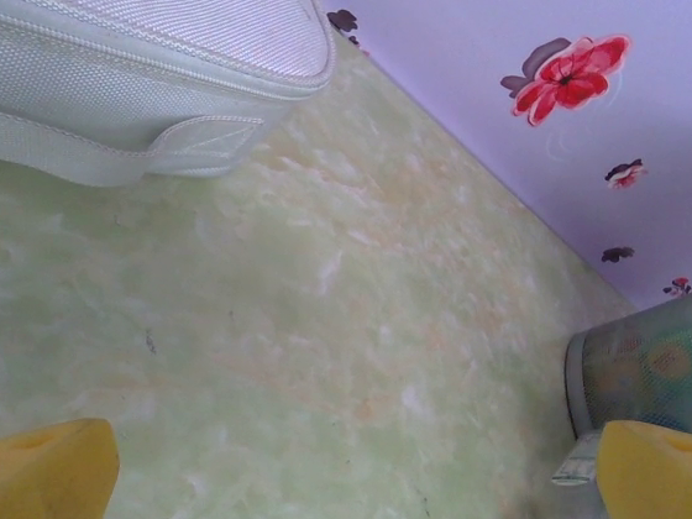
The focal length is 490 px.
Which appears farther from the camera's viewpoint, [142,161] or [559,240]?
[559,240]

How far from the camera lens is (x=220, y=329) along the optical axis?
0.247 meters

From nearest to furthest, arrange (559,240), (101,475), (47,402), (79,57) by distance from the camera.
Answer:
1. (101,475)
2. (79,57)
3. (47,402)
4. (559,240)

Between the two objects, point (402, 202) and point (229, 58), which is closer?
point (229, 58)

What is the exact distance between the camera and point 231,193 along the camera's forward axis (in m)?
0.287

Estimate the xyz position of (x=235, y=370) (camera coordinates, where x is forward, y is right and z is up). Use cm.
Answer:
(24.3, -5.5, -5.5)

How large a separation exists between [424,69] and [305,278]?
1.029ft

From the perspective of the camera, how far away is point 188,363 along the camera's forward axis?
22.8 centimetres

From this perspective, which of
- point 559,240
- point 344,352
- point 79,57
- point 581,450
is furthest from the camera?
point 559,240

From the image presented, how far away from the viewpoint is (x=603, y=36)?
455 mm

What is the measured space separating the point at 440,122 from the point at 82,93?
1.452ft

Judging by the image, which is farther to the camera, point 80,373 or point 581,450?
point 581,450

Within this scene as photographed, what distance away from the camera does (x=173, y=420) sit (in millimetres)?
213

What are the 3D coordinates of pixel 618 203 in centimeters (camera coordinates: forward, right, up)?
(60.4, 34.3, 7.1)

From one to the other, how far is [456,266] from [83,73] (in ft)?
1.064

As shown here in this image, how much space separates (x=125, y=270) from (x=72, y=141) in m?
0.067

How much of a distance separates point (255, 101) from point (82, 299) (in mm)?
114

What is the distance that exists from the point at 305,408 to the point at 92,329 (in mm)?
114

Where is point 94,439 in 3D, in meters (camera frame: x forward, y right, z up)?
(0.087, -0.046, -0.033)

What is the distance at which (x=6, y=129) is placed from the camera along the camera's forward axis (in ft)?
0.549

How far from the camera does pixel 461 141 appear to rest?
56.6 centimetres

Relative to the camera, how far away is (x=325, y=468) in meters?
0.254

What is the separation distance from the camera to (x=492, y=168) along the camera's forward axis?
588 mm
